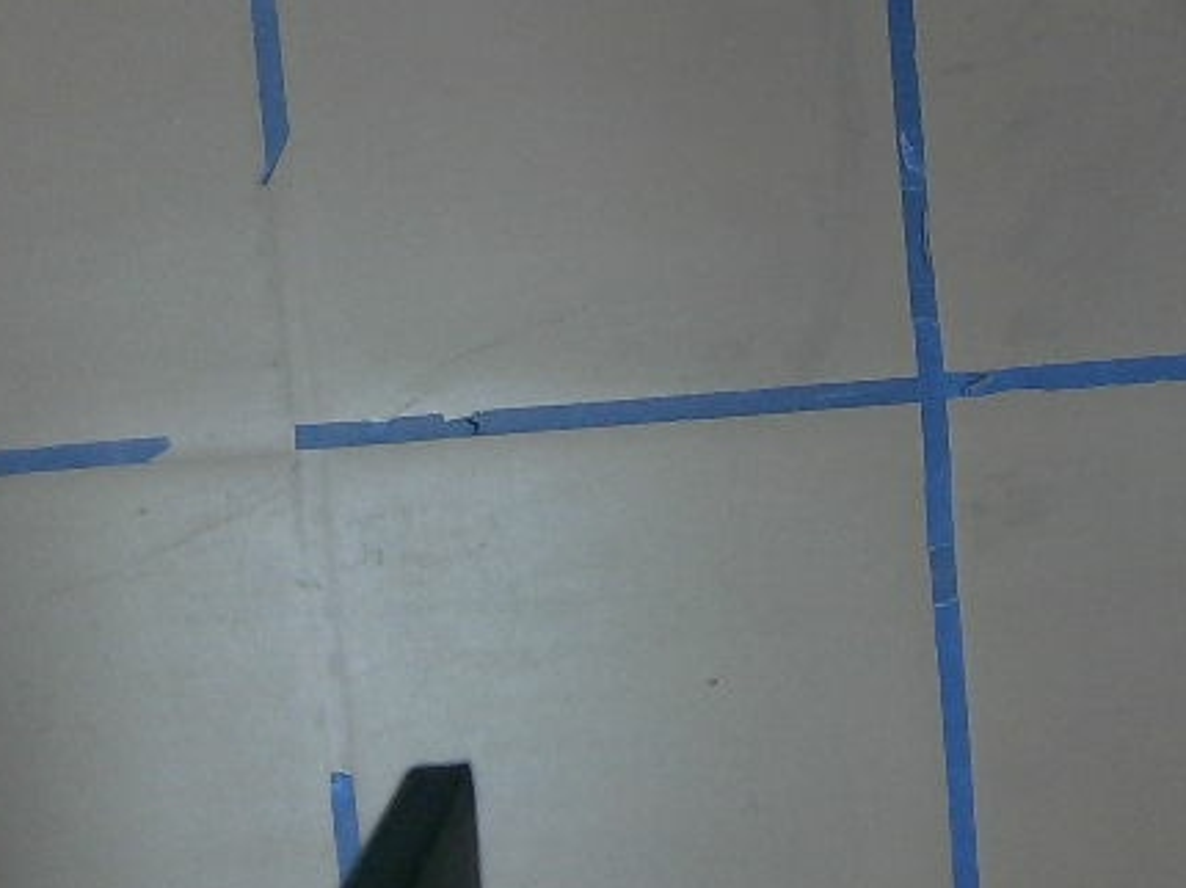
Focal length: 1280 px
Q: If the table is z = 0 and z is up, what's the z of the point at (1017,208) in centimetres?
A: It's 0.0 centimeters up.
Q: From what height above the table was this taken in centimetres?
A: The camera is at 49.1 centimeters.
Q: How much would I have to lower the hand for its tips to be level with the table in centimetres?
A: I'd estimate 33.5 centimeters.
